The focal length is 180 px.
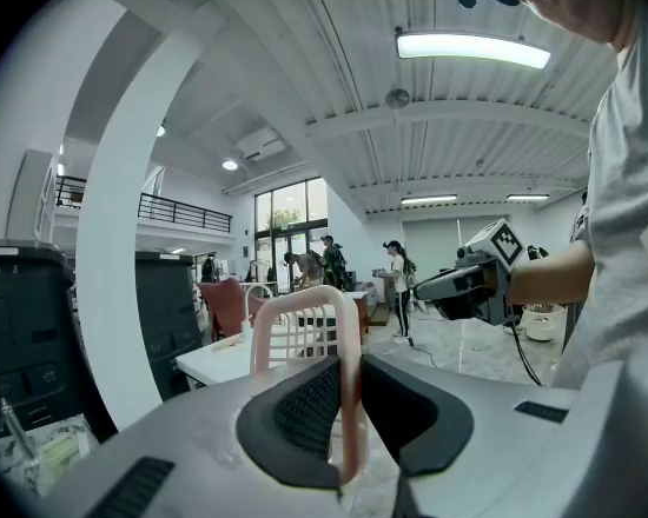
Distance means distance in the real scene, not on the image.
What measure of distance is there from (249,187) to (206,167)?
175.2cm

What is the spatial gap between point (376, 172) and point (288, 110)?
2002 mm

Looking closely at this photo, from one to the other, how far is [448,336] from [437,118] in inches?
117.09

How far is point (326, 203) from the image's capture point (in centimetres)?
580.1

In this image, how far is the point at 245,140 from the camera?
4632 millimetres

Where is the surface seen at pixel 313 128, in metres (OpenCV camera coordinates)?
(-0.149, -1.530, 1.857)

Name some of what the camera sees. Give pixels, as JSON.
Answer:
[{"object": "soap dish", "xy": [309, 311]}]

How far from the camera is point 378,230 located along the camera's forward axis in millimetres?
5129

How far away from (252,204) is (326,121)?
5.925 metres

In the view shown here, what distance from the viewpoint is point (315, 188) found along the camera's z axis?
6.053 metres

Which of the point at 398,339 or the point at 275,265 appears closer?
the point at 398,339

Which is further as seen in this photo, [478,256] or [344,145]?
[344,145]

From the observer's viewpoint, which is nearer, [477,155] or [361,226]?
[477,155]

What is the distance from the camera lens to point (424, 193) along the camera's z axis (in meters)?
3.459

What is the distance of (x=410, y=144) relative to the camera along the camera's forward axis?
2112 mm

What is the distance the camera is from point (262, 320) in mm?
130

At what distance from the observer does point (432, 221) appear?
14.985ft

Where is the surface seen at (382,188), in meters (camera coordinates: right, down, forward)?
(1.189, -1.483, 3.466)
